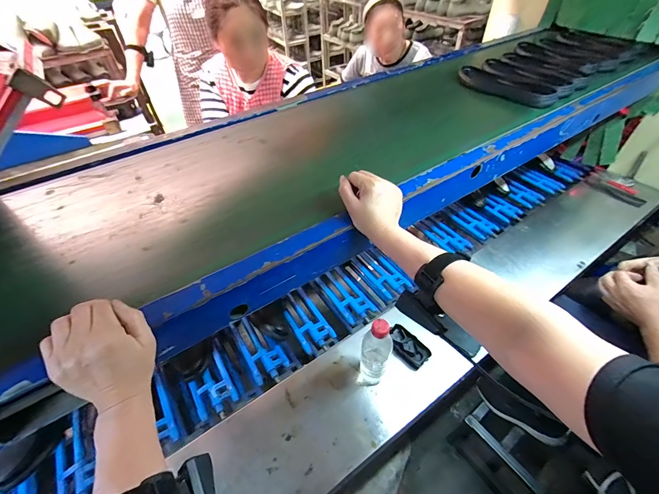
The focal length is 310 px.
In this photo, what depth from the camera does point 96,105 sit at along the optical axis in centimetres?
123.8

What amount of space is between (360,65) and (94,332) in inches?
66.17

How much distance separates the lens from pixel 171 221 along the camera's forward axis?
500 mm

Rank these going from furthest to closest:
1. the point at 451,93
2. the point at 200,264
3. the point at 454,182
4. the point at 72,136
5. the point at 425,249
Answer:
the point at 72,136, the point at 451,93, the point at 454,182, the point at 200,264, the point at 425,249

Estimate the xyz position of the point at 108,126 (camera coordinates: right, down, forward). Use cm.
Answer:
(-85.4, -46.6, 120.1)

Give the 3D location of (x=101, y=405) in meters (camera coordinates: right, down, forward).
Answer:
(-0.247, 0.172, 0.338)

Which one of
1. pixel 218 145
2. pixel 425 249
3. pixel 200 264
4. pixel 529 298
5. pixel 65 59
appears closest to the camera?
pixel 529 298

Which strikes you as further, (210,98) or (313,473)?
(210,98)

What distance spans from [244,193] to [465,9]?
1815mm

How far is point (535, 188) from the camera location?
4.186ft

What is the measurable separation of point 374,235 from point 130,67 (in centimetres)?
145.6

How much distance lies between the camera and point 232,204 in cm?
53.7

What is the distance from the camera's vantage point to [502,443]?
971mm

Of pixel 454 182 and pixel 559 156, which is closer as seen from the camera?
pixel 454 182

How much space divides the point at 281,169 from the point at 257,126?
190 mm

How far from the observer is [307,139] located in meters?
0.616

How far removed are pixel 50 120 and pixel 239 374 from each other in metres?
1.114

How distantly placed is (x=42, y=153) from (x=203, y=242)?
1040 mm

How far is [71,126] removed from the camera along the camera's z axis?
1.135m

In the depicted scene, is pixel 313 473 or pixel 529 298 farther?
pixel 313 473

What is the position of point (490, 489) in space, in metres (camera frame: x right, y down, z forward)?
(0.569, 0.859, 1.102)

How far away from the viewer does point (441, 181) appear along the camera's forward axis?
551mm

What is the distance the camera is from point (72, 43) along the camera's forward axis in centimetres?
132.5
